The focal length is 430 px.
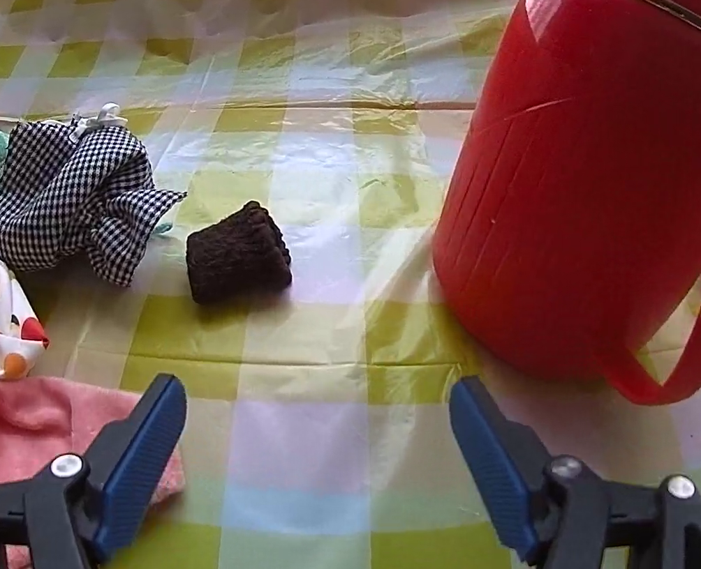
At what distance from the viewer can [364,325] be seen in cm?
20.6

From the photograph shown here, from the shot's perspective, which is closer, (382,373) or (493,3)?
(382,373)

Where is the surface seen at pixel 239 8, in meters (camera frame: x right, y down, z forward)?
(-0.119, -0.306, 0.394)

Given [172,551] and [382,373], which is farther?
[382,373]

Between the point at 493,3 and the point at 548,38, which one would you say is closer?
the point at 548,38

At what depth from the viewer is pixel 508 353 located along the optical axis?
0.619ft

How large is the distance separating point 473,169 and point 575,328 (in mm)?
79

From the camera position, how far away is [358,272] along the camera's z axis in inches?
8.97

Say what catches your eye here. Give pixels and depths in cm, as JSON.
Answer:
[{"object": "tall red thermos jug", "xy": [613, 141], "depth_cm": 11.2}, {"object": "pink cloth", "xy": [33, 427], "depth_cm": 13.5}]

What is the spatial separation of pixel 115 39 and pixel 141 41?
34mm

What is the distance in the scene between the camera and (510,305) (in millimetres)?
171

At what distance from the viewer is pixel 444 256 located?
0.21 m

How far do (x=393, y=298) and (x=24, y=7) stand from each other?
1.878ft

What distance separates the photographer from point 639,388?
0.13 meters

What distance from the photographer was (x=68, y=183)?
17.3cm

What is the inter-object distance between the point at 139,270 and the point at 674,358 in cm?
31.5

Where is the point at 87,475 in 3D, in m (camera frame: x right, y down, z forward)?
(-0.051, 0.039, 0.068)

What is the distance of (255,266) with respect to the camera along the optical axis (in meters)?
0.20
